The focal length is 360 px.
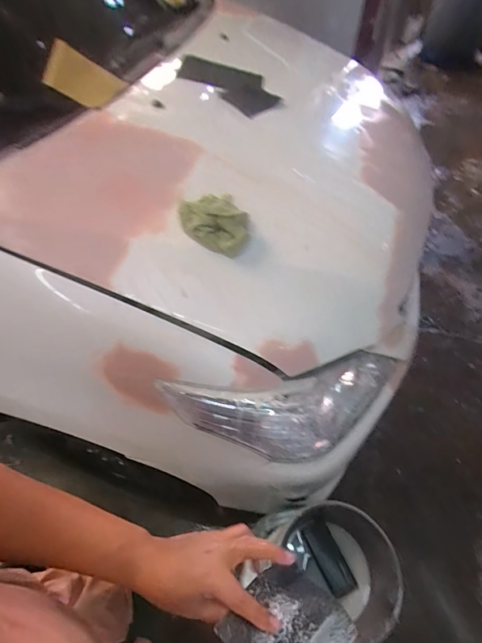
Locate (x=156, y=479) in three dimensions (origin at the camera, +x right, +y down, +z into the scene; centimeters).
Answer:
(-29.0, 54.2, 122.7)

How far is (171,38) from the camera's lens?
3.698 ft

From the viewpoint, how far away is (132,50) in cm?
108.2

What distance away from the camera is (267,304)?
65.6 centimetres

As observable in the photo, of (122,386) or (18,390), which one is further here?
(18,390)

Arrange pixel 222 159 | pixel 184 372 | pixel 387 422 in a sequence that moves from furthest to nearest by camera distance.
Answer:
pixel 387 422 → pixel 222 159 → pixel 184 372

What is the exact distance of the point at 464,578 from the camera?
1292 millimetres

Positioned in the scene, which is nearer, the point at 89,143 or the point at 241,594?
the point at 241,594

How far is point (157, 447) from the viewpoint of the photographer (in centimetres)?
77.1

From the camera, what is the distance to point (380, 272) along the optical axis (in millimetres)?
774

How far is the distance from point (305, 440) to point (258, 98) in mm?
941

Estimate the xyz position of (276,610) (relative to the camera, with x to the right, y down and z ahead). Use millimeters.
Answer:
(38, 308, 381)

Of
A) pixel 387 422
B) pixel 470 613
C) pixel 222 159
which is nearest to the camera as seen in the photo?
pixel 222 159

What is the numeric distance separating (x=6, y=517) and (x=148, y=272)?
0.356 m

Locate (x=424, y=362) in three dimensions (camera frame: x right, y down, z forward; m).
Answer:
(0.911, 0.204, 1.781)

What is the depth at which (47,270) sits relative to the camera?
55.8 centimetres

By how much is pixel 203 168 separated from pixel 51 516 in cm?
70.2

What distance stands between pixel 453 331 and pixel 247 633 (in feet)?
6.375

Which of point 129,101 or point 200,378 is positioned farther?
point 129,101

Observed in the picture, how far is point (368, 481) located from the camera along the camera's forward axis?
1500 mm

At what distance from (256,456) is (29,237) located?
57.0cm

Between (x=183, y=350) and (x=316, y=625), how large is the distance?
1.275 ft

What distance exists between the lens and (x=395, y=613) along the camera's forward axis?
631 mm
